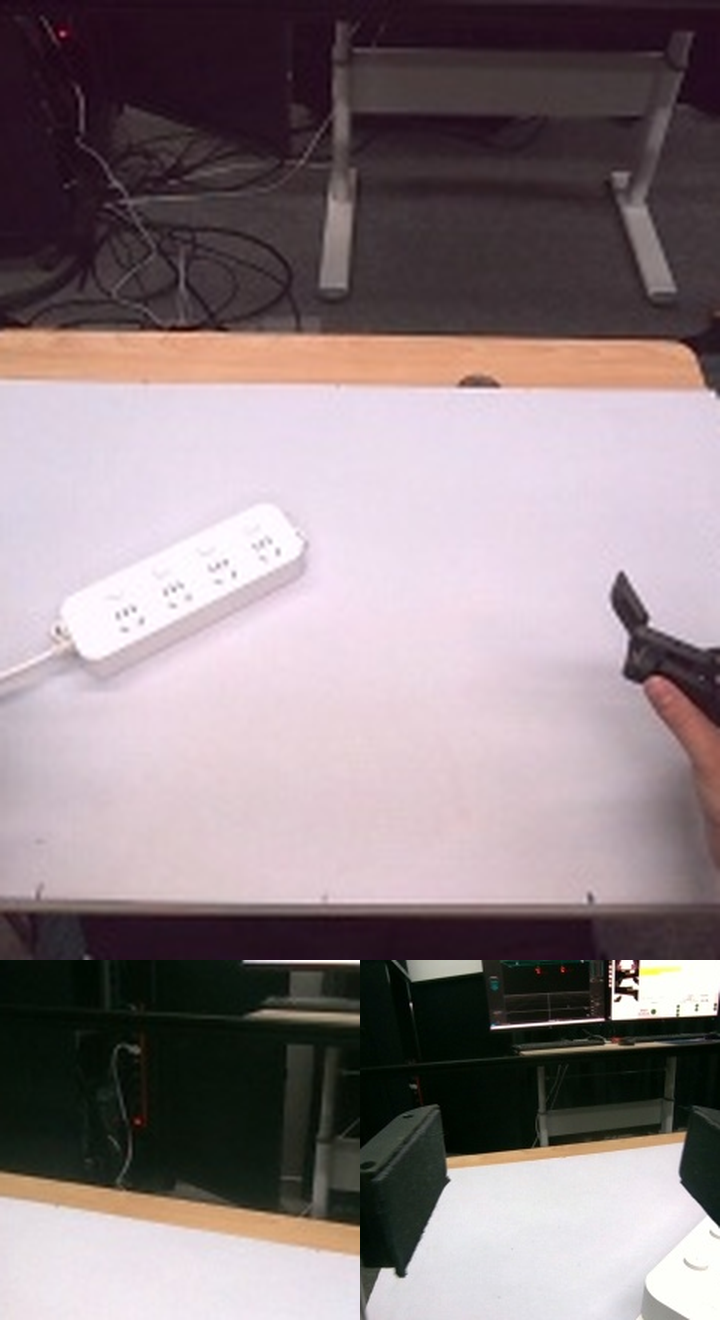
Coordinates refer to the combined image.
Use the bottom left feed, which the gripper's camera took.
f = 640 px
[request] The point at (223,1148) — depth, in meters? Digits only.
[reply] 2.323
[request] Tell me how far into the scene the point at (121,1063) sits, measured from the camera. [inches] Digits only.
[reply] 89.5
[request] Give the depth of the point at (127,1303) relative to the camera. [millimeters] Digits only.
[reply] 350
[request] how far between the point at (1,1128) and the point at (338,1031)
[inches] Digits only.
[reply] 40.3
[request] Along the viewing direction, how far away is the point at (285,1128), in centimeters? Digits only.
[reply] 218.8
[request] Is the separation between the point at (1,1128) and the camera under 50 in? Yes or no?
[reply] no
